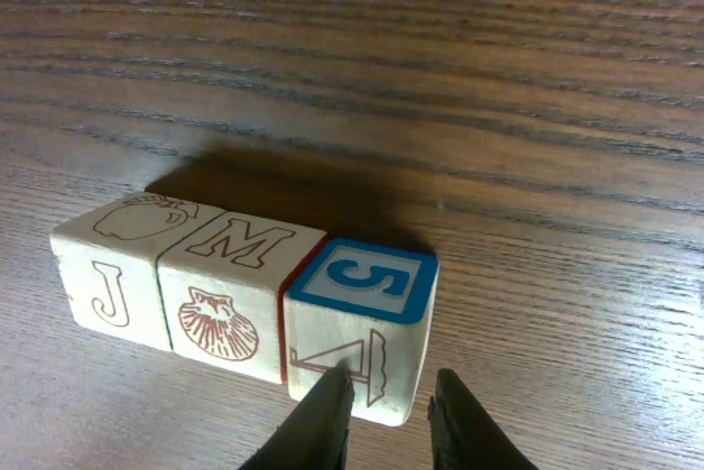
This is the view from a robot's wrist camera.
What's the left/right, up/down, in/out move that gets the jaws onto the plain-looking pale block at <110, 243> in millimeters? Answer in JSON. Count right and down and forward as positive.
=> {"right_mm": -66, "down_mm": -28, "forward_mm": 17}
